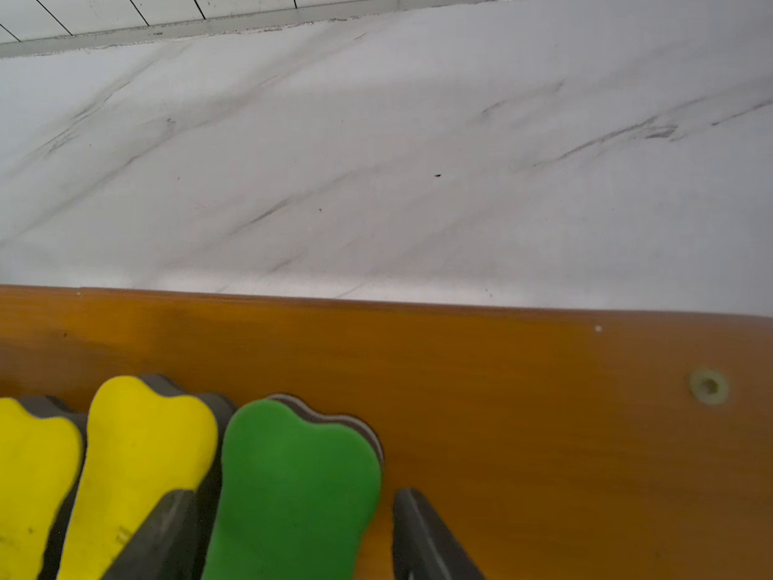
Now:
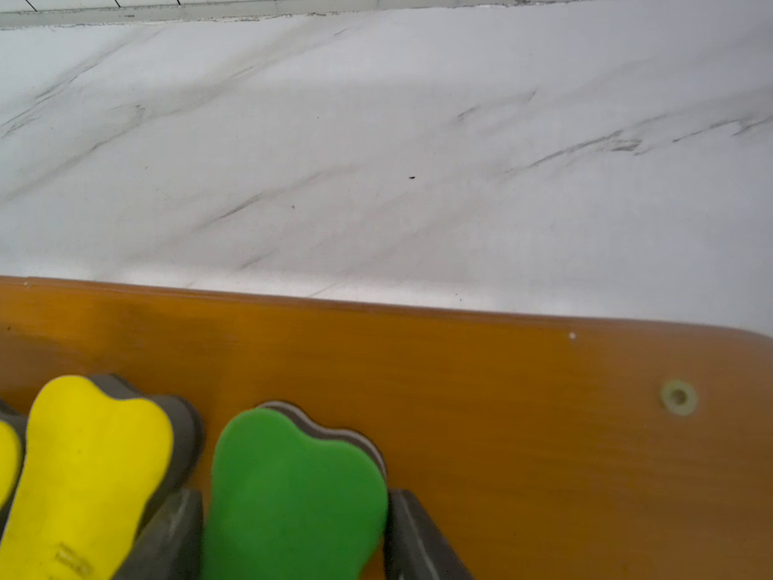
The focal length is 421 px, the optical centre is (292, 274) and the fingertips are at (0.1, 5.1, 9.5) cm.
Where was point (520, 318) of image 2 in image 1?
[545, 312]
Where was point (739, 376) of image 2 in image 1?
[772, 365]
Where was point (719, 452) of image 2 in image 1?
[753, 441]
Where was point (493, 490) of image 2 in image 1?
[519, 479]
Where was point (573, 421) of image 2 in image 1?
[601, 412]
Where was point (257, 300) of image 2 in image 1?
[288, 302]
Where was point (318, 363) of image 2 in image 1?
[347, 360]
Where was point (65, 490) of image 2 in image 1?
[122, 479]
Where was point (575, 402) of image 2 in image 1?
[602, 393]
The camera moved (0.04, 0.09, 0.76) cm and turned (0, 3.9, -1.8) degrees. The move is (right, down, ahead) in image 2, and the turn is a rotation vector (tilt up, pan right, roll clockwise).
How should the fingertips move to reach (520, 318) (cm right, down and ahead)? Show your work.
Same point in image 1: (545, 312)
Lens distortion: small
With the camera's turn undone = (545, 312) rotated by (0, -3.9, 1.8) degrees = (506, 318)
Disparity in x = 506 - 520 = -14 px
Pixels from centre = 506 - 292 = 214 px
Depth = (focal length · move right - pixels from centre · move ahead) / disparity = (421 · 0.04 - 214 · 0.76) / (-14) = (16.84 - 162.64) / (-14) = -145.8 / (-14) = 10.4 cm
Right of the camera = (x - centre x) · depth / focal length = (520 - 292) · 10.4 / 421 = 5.6 cm
Down from the camera = (y - centre y) · depth / focal length = (318 - 274) · 10.4 / 421 = 1.1 cm
From the fingertips = (right, down, depth) - fingertips = (5.6, 1.1, 10.4) - (0.1, 5.1, 9.5) = (5.5, -4.0, 0.9) cm
Would closing now pinch that exact spot? no
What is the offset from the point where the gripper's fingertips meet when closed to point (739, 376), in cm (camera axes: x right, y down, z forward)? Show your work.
Same point in image 1: (772, 365)
Lens distortion: small
With the camera's turn undone = (772, 365) rotated by (0, -3.9, 1.8) degrees = (708, 372)
Disparity in x = 708 - 739 = -31 px
Pixels from centre = 708 - 292 = 416 px
Depth = (focal length · move right - pixels from centre · move ahead) / disparity = (421 · 0.04 - 416 · 0.76) / (-31) = (16.84 - 316.16) / (-31) = -299.32 / (-31) = 9.7 cm
Right of the camera = (x - centre x) · depth / focal length = (739 - 292) · 9.7 / 421 = 10.3 cm
Down from the camera = (y - centre y) · depth / focal length = (376 - 274) · 9.7 / 421 = 2.4 cm
From the fingertips = (right, down, depth) - fingertips = (10.3, 2.4, 9.7) - (0.1, 5.1, 9.5) = (10.2, -2.7, 0.2) cm
Would closing now pinch that exact spot? no
